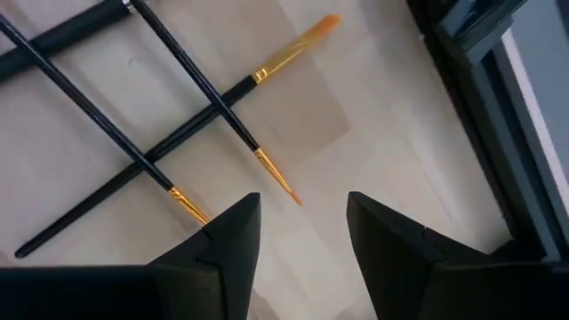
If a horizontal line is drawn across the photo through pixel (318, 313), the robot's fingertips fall above it.
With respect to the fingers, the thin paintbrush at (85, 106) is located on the left.
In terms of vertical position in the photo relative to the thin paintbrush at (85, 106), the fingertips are further down.
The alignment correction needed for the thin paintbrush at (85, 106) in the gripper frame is 9.0cm to the left and 3.4cm up.
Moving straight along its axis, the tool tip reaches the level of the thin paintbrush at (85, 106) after 2.0cm.
